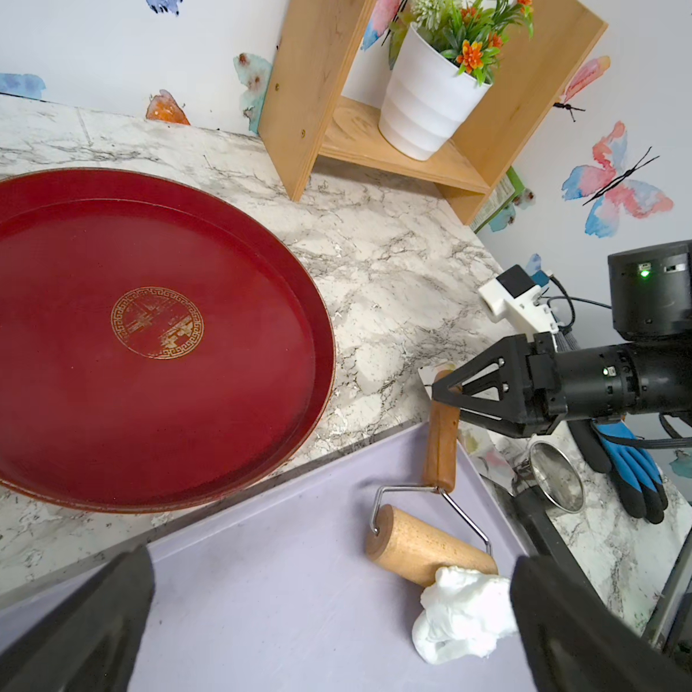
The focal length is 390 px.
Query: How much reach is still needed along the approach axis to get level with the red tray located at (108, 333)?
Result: 20.9 cm.
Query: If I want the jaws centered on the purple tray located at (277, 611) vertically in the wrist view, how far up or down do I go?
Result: Down: 16.1 cm.
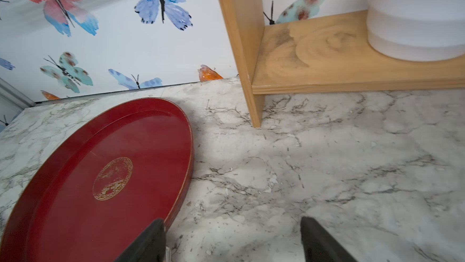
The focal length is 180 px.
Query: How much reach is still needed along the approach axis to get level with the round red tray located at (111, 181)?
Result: 15.9 cm.
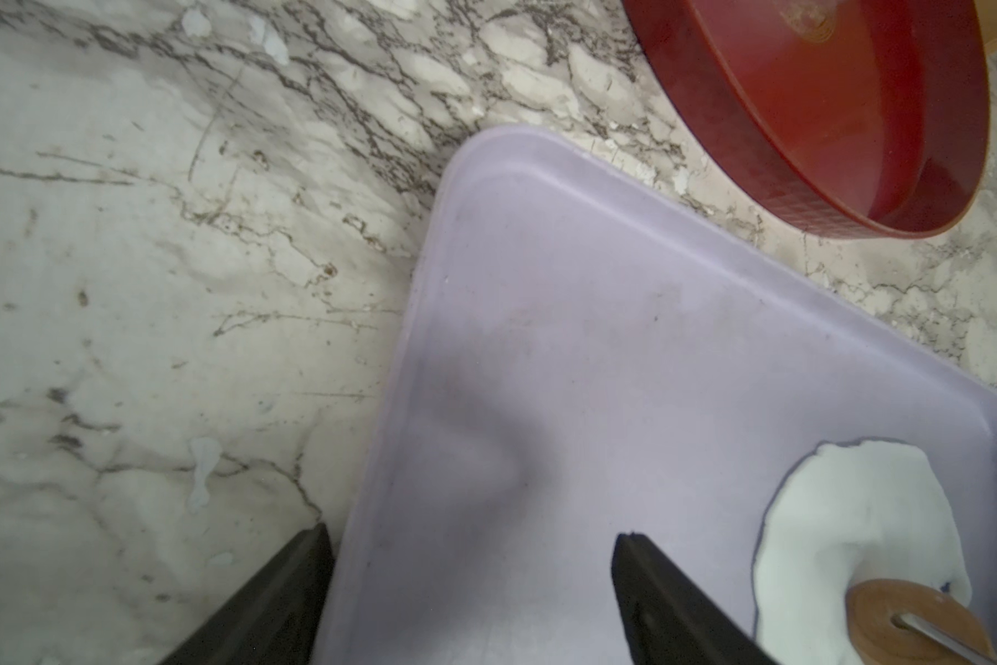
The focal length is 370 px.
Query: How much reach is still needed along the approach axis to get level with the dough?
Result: 4.9 cm.
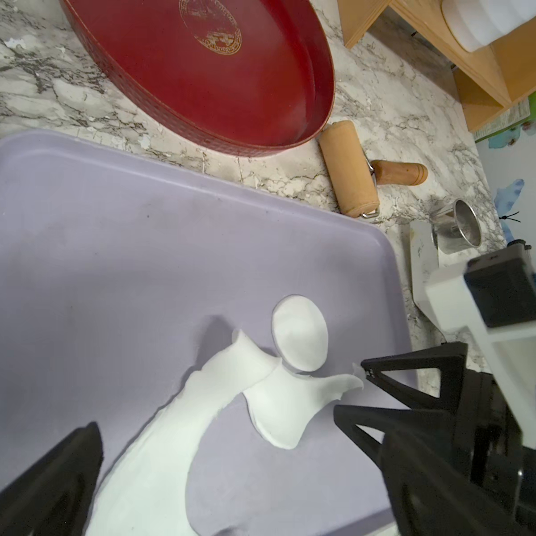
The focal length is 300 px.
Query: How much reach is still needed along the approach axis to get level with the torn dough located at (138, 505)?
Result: 3.9 cm.
